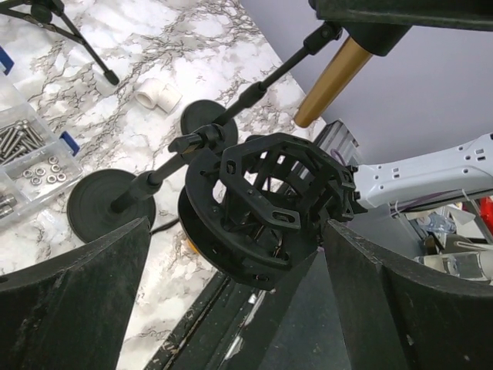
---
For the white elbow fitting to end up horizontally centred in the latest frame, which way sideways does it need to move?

right

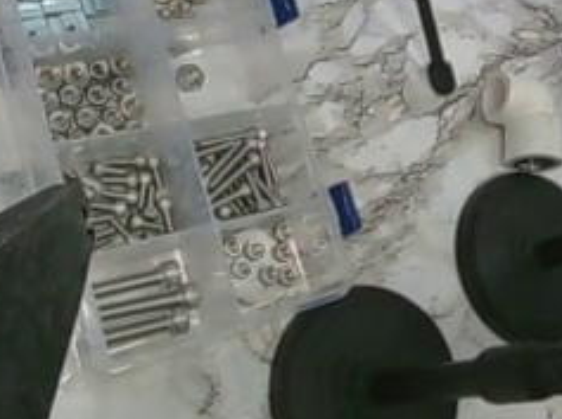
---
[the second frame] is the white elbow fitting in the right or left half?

right

